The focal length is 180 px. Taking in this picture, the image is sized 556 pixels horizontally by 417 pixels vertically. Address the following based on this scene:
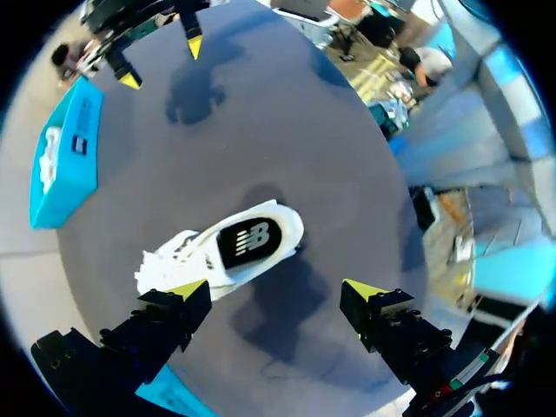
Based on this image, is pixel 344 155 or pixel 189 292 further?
pixel 344 155

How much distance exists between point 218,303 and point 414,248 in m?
0.404

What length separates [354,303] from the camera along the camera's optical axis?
87mm

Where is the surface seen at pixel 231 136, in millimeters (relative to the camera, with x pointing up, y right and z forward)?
(135, -81, 302)

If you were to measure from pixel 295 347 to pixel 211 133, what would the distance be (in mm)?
432

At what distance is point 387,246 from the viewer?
0.992 feet

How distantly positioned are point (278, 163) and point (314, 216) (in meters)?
0.107

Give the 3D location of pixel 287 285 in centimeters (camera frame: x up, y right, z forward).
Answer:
(-12.1, 1.9, 29.0)

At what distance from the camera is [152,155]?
29.3 cm

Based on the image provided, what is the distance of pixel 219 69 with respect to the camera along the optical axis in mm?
313

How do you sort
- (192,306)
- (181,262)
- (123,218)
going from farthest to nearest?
(123,218), (181,262), (192,306)

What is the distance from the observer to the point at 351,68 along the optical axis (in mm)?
1180

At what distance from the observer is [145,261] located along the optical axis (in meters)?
0.234

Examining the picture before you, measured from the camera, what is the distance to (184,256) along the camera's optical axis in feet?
0.625

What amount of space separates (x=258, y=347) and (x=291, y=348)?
63 millimetres

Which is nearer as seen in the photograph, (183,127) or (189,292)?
(189,292)

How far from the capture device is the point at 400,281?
11.77 inches
